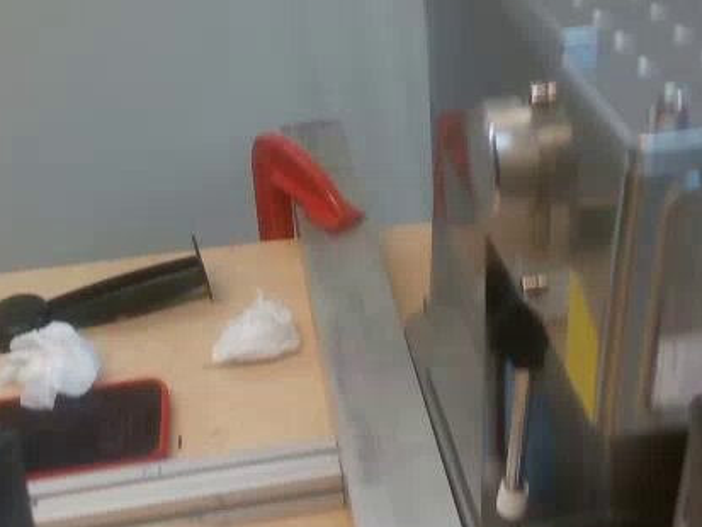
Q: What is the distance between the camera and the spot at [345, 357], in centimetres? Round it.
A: It's 61 centimetres away.
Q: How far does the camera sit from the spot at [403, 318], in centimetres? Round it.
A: Depth: 70 centimetres.
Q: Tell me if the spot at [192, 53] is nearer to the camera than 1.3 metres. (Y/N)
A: Y
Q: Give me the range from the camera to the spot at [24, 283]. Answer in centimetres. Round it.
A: 77 centimetres or so.
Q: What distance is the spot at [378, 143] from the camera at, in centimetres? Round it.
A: The camera is 101 centimetres from the spot at [378, 143].
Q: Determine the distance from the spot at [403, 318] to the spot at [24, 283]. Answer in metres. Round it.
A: That's roughly 0.29 metres.
